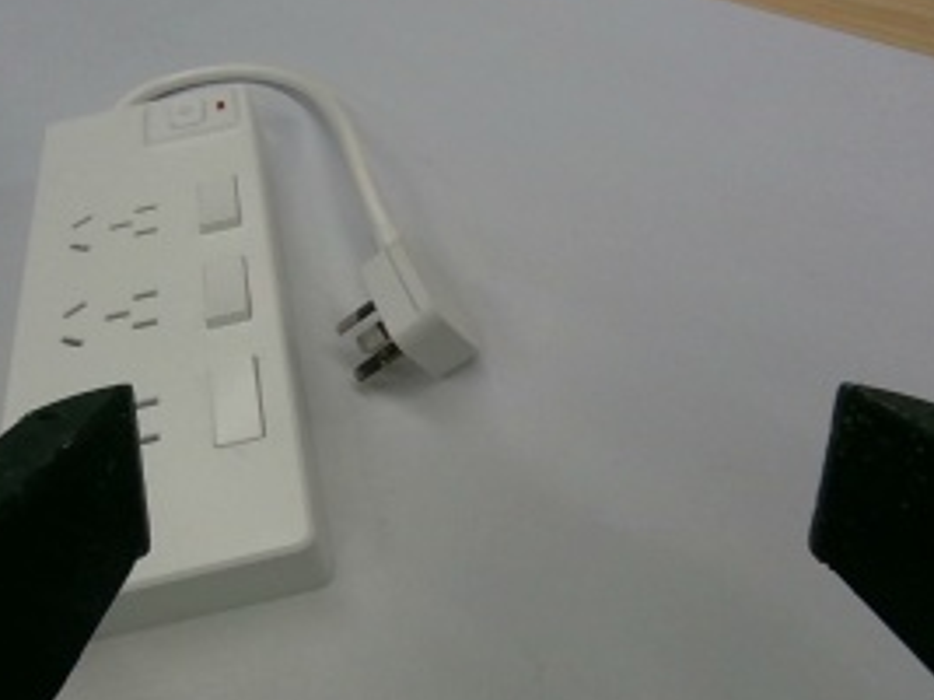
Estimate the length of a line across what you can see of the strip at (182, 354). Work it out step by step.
True span ≈ 8.4 cm
Edges: (10, 382), (286, 338)
Apparent span = √((286 - 10)² + (382 - 338)²) = 279 px
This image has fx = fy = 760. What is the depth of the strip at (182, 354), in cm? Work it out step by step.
Distance from the camera = focal length · true span / apparent span = 760 · 8.4 / 279 = 22.9 cm
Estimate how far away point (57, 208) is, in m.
0.275
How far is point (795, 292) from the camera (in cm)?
25.0
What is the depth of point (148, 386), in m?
0.220
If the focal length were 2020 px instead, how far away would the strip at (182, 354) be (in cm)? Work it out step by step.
Distance from the camera = focal length · true span / apparent span = 2020 · 8.4 / 279 = 60.8 cm
